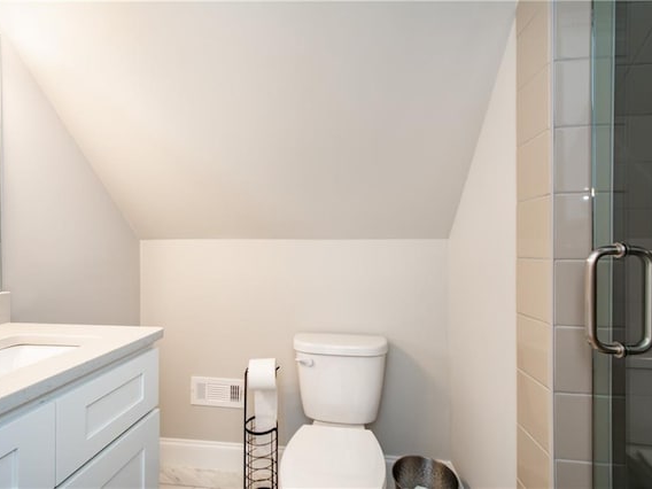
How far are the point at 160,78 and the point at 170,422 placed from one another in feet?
5.49

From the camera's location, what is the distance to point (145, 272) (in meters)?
1.92

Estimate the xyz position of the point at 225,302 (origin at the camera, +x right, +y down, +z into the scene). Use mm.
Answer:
(-522, 301, 1876)

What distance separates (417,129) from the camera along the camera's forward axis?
1368 mm

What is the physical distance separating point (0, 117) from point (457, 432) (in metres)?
2.13

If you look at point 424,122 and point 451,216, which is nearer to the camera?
point 424,122

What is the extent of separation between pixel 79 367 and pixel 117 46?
3.48 ft

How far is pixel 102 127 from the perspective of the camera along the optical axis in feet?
4.79

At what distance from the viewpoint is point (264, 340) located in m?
1.85

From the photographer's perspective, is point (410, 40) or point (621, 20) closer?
point (621, 20)

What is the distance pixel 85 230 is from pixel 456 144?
156cm

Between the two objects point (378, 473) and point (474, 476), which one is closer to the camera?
point (378, 473)

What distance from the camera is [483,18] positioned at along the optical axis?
1103 mm

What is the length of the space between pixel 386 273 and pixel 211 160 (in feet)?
3.13

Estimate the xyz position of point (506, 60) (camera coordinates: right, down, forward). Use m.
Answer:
(0.56, -0.57, 1.15)

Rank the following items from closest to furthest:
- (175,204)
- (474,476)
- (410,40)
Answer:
(410,40) → (474,476) → (175,204)

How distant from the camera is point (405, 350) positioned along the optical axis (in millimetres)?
1768

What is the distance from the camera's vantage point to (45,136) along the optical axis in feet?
4.44

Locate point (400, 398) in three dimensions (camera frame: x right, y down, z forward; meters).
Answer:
(0.35, 0.74, 1.77)

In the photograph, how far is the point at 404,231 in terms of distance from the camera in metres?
1.74

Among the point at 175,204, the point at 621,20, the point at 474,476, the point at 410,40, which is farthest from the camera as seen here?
the point at 175,204

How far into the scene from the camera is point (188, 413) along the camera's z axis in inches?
74.3

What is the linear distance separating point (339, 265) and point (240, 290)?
1.73 ft
